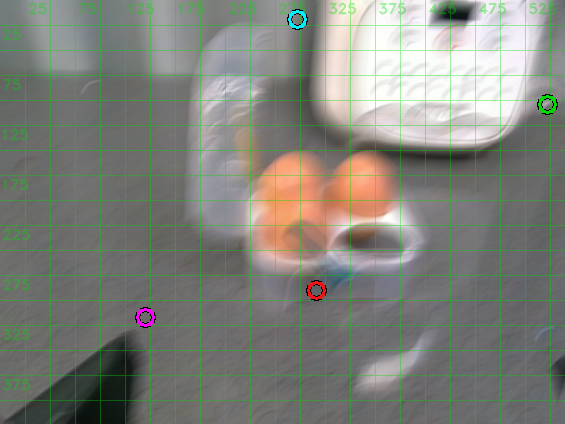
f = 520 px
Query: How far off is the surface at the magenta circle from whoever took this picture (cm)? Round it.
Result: 29
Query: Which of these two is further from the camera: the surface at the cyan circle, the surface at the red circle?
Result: surface at the cyan circle
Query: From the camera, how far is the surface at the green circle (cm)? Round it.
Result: 62
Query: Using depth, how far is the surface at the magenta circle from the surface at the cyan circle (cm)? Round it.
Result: 52
